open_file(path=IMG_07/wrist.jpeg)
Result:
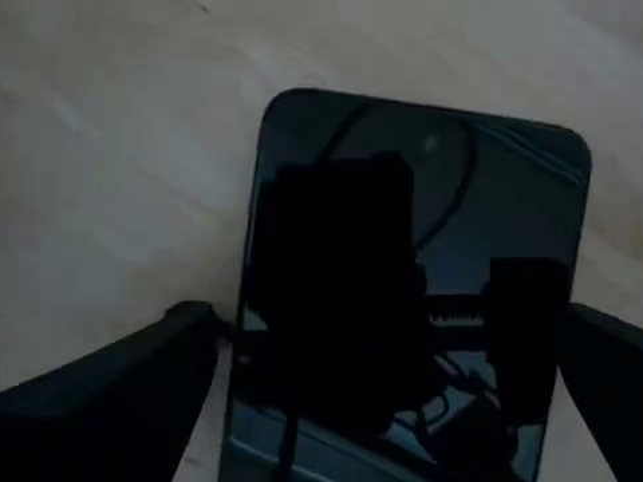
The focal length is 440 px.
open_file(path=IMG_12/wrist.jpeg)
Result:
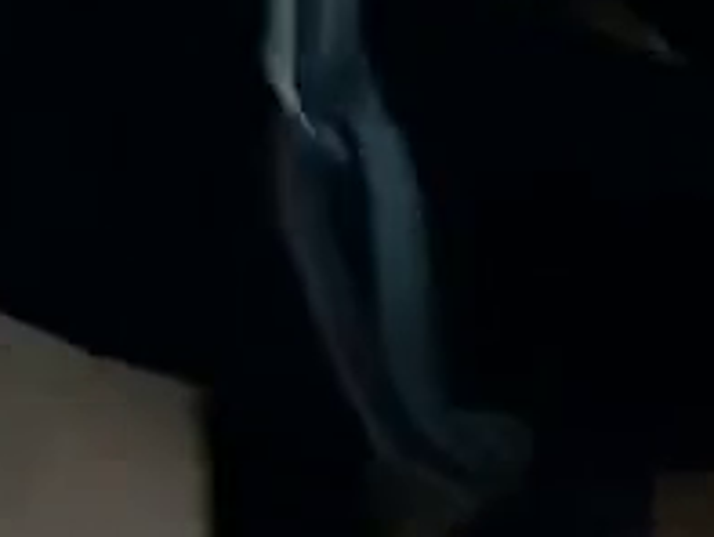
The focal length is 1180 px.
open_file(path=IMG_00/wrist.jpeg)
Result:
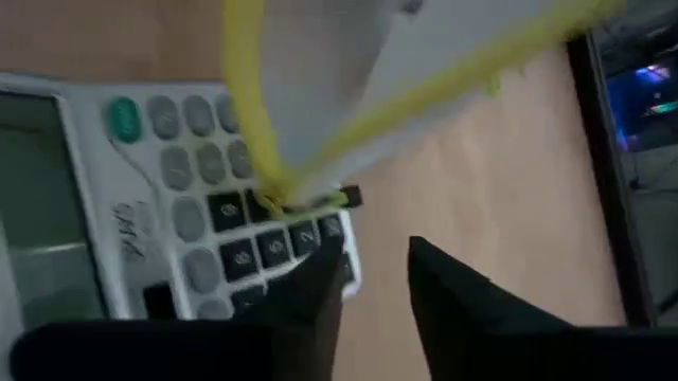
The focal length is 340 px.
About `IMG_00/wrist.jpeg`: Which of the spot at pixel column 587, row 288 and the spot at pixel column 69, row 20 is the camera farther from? the spot at pixel column 587, row 288
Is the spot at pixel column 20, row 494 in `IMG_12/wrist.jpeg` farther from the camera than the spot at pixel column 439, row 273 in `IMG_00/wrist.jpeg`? yes
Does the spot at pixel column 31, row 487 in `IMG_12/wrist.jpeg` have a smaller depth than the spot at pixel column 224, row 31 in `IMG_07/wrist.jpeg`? no
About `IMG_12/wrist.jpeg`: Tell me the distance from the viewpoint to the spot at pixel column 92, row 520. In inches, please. 8.0 inches
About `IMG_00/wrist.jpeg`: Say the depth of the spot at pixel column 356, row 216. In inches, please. 8.3 inches
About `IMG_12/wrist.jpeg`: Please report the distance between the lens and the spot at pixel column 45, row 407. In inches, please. 8.5 inches
